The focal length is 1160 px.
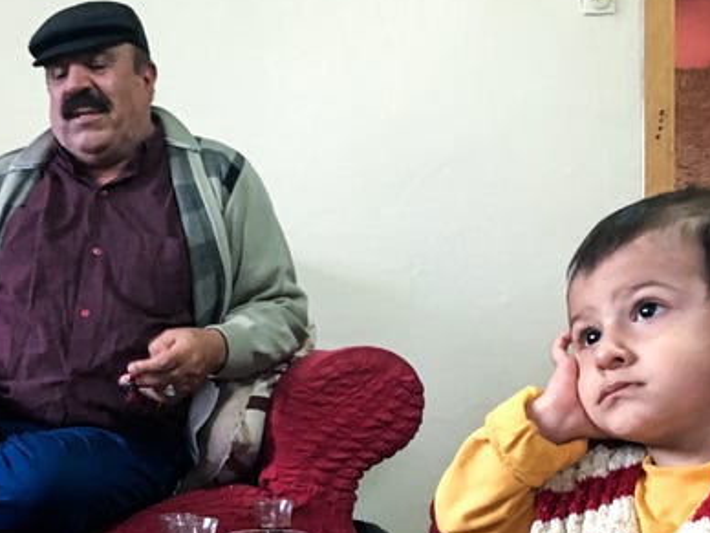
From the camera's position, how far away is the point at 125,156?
212 cm

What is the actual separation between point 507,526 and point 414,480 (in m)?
1.68

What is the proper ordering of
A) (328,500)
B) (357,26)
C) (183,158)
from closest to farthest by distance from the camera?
1. (328,500)
2. (183,158)
3. (357,26)

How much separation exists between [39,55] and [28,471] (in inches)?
31.6

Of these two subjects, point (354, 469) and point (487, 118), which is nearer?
point (354, 469)

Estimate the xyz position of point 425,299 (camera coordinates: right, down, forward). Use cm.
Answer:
(16, 8, 268)

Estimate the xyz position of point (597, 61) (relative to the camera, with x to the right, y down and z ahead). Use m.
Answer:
(0.57, -0.48, 2.73)

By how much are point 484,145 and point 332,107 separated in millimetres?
364

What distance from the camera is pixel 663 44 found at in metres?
2.73

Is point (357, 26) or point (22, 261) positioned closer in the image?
point (22, 261)

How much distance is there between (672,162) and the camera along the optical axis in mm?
2735

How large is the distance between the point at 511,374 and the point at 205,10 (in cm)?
108

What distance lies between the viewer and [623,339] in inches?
35.6

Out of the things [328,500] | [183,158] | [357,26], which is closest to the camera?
[328,500]

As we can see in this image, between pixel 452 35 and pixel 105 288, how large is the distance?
114 cm

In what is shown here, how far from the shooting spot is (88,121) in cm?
207

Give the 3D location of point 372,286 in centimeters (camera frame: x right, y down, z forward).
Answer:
(4, 5, 266)

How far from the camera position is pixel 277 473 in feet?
5.97

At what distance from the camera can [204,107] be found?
8.55 feet

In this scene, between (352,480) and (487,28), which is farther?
(487,28)

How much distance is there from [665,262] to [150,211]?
1.29 m

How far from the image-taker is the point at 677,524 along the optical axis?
3.01ft

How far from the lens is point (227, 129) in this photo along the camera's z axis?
261 centimetres
